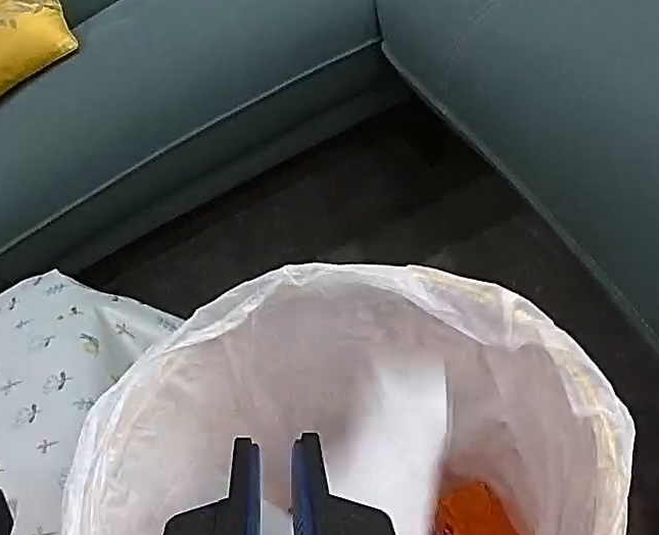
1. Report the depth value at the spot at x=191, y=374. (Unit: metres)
The camera is 0.337 m from the spot at x=191, y=374.
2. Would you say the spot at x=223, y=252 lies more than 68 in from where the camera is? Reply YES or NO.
NO
